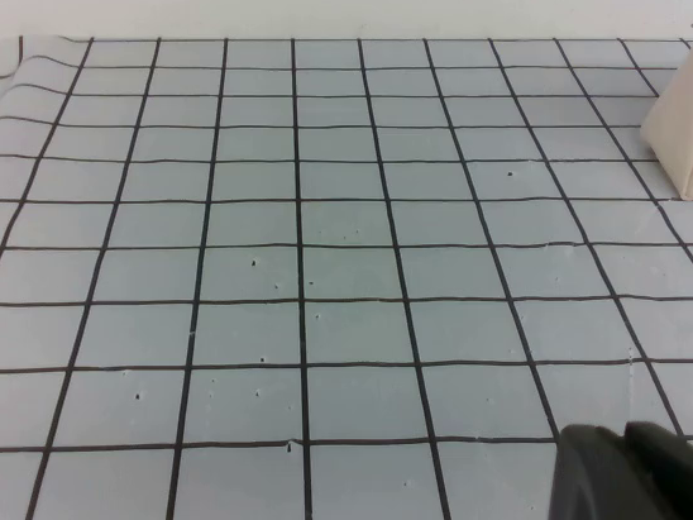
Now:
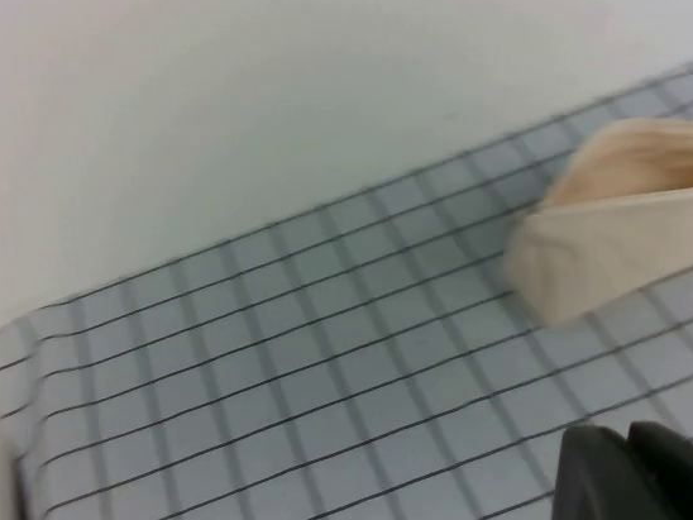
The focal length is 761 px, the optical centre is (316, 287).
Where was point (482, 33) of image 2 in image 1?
out of view
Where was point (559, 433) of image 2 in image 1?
[677, 304]
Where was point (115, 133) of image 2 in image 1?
out of view
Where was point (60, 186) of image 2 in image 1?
out of view
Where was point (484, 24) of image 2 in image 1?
out of view
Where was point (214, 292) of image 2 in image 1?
[258, 74]
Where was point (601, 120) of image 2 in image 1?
out of view
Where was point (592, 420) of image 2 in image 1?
out of view
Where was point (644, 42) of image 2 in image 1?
out of view
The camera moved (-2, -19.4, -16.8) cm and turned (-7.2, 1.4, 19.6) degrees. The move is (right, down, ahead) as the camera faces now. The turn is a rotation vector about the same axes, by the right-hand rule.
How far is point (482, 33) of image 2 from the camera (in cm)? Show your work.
Match in image 1: out of view, so can't triangulate
Estimated depth ≈ 64.1 cm
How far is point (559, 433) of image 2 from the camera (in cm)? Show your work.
Match in image 1: (677, 304)
Lens distortion: small
Corrected for the turn = (677, 304) rotated by (7.2, -1.4, -19.6) degrees = (629, 90)
Parallax in y = 90 − 433 = -343 px
Pixels from centre = 90 − 287 = -197 px
Depth = (focal length × move down − pixels from centre × move ahead) ÷ parallax = (761 × (-19.4) − (-197) × (-16.8)) ÷ (-343) = (-14763.4 − 3309.6) ÷ (-343) = -18073 ÷ (-343) = 52.7 cm
